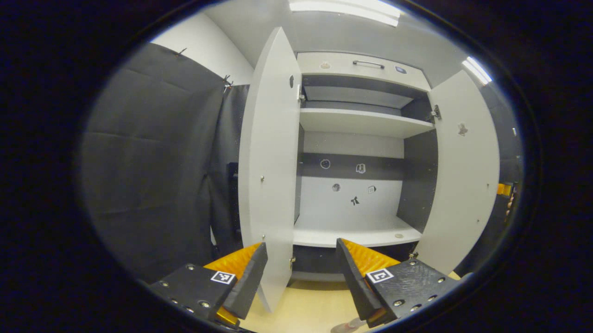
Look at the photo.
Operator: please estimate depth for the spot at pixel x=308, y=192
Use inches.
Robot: 27.0 in or so.
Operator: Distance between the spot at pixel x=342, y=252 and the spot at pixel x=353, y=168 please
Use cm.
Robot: They're about 57.0 cm apart.
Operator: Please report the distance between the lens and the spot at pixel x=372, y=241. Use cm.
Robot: Looks like 43.5 cm.
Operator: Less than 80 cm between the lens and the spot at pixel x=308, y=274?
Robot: yes
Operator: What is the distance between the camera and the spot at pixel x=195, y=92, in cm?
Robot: It's roughly 63.9 cm from the lens.
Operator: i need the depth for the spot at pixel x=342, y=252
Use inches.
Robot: 4.4 in.
